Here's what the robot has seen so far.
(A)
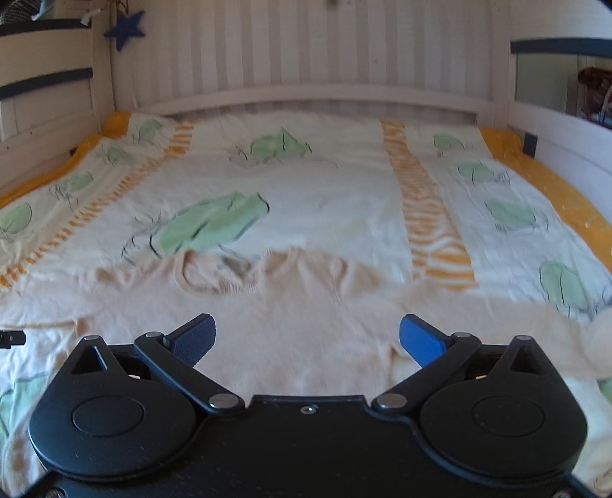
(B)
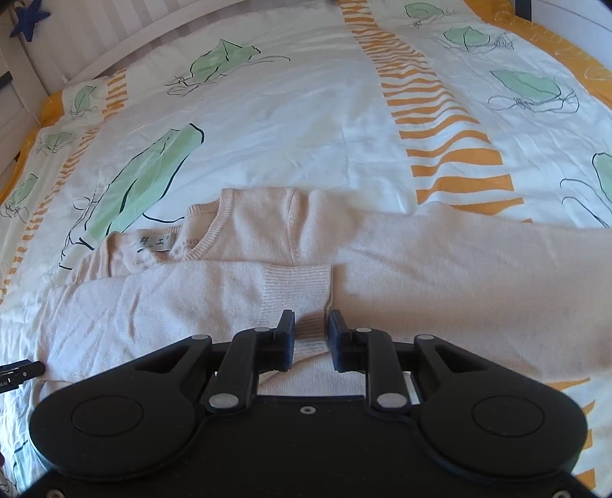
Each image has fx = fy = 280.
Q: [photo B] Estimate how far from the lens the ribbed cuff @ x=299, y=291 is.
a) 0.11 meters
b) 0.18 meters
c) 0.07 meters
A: b
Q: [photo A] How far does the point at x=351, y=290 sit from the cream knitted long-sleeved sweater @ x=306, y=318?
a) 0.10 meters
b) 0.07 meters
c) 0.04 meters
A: b
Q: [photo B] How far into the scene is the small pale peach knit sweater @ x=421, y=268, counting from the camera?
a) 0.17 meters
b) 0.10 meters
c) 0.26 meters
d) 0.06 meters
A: a
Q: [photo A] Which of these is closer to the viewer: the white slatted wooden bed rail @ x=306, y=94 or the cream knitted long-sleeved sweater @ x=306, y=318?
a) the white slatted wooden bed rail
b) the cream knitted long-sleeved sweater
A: b
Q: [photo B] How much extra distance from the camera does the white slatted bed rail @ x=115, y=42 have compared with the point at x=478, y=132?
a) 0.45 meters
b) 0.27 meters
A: a
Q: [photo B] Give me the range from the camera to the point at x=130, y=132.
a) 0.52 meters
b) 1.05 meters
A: a
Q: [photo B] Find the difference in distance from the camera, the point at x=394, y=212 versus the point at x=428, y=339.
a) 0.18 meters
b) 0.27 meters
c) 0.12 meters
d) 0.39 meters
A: c
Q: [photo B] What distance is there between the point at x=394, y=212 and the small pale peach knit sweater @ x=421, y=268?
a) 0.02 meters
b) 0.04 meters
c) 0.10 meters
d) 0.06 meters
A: d
